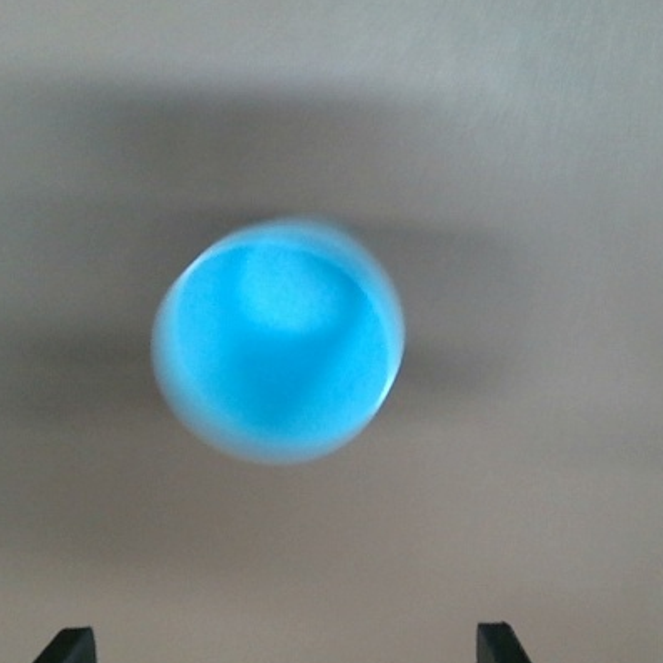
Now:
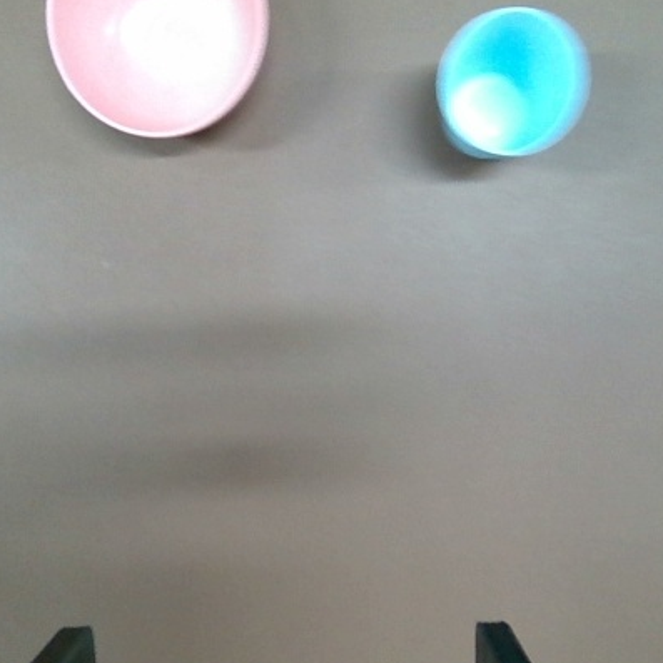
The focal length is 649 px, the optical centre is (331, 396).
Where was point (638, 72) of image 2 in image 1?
out of view
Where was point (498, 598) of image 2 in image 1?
[204, 610]
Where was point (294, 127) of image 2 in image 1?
out of view
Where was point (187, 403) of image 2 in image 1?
out of view
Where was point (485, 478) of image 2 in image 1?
[183, 460]
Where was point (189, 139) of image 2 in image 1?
out of view
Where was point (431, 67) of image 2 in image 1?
out of view
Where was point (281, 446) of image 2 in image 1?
out of view
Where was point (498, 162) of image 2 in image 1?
out of view
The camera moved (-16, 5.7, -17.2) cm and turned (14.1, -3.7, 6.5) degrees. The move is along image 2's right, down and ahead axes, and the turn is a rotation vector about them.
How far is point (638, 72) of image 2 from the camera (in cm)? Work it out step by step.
In image 1: out of view, so can't triangulate
Depth ~ 42.3 cm
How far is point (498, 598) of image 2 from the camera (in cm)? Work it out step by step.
In image 1: (204, 610)
Lens distortion: small
Corrected for the turn = (204, 610) rotated by (-14.1, 3.7, -6.5) degrees = (272, 816)
Disparity in x = 272 - 498 = -226 px
Pixels from centre = 272 - 331 = -59 px
Depth = (focal length * move right - pixels from centre * move ahead) / disparity = (649 * (-16) - (-59) * (-17.2)) / (-226) = (-10384 - 1014.8) / (-226) = -11398.8 / (-226) = 50.4 cm
